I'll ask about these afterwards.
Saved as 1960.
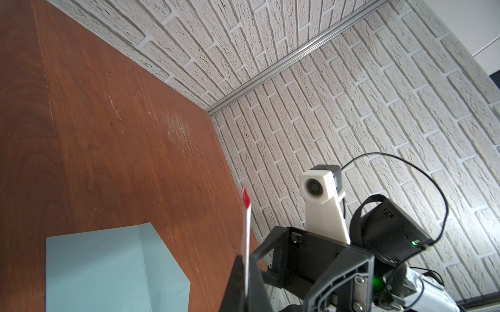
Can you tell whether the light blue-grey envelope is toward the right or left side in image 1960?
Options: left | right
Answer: left
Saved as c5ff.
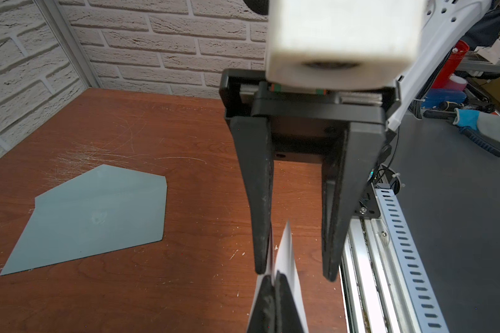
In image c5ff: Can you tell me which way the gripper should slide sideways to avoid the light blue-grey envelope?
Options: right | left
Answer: right
